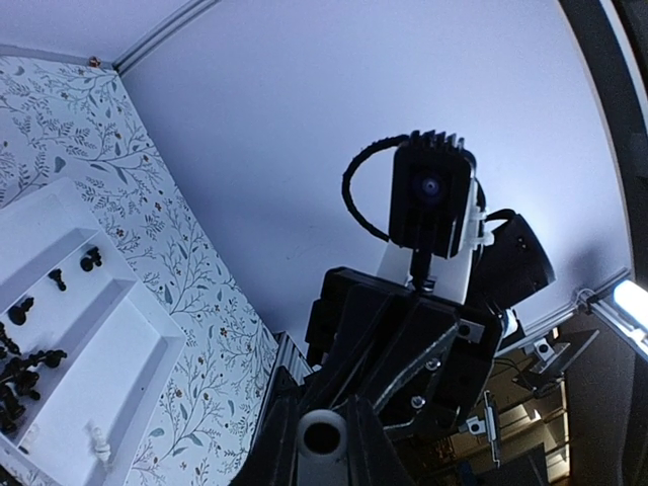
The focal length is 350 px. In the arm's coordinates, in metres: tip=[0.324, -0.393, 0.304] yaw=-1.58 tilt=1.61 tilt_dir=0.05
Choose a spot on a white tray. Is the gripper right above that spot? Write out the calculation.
White tray: pixel (123, 343)
Where the gripper would land: (0, 470)
Offset right in the picture ≈ 0.028 m
Offset up in the picture ≈ 0.216 m
Picture right, in the arm's axes = (cos(yaw), sin(yaw)) = (cos(-1.58), sin(-1.58)) = (-0.009, -1.000)
Picture up, in the arm's axes = (-sin(yaw), cos(yaw)) = (1.000, -0.009)
Move = offset right × picture right + offset up × picture up = 0.028 × (-0.009, -1.000) + 0.216 × (1.000, -0.009) = (0.216, -0.030) m
New position = tip + move = (0.324, -0.393) + (0.216, -0.030) = (0.540, -0.423) m
Distance to move = √(0.216² + (-0.030)²) = 0.218 m
Lined up (within 0.02 m)? 0.218 ≥ 0.02, so no
